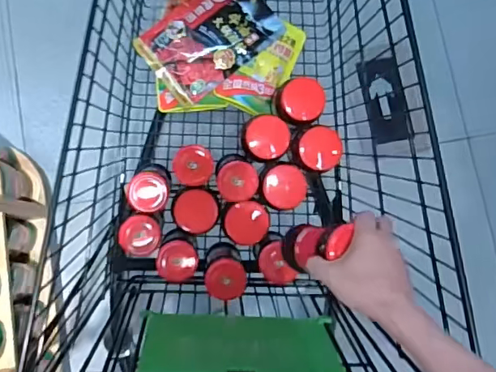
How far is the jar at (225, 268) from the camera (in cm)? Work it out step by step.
Opposite edges: (225, 242), (225, 301)
True size: about 10.0 cm
Apparent size = 301 - 242 = 59 px
Focal length: about 500 px
Distance from the camera = focal length * true size / apparent size = 500 * 10.0 / 59 = 84.7 cm
